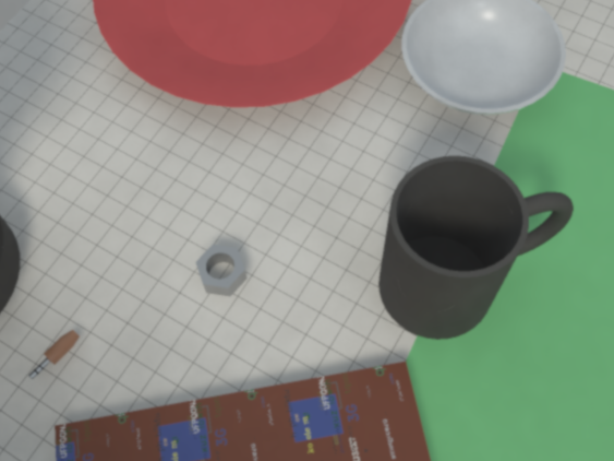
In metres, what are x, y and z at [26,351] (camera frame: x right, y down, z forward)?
(-0.161, 0.069, 0.436)

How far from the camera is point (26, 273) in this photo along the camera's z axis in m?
0.458

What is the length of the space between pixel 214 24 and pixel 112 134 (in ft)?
0.354

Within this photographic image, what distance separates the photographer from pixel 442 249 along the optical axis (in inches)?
17.88

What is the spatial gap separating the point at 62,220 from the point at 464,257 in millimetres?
246

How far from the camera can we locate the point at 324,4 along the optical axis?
21.31 inches

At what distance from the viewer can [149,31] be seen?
1.729 ft

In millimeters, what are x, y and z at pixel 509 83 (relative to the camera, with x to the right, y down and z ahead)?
(133, -96, 507)

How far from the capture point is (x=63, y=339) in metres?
0.429

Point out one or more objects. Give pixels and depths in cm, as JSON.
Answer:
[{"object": "mug", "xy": [457, 235], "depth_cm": 45.0}, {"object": "plug", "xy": [57, 351], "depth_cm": 42.6}, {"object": "nut", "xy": [216, 258], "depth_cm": 45.1}, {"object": "bowl", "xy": [483, 49], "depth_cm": 52.0}]

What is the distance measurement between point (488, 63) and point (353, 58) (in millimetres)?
91

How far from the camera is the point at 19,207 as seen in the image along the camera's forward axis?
1.570ft

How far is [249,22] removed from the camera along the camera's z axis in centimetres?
53.6

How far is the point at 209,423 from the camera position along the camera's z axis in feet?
1.321
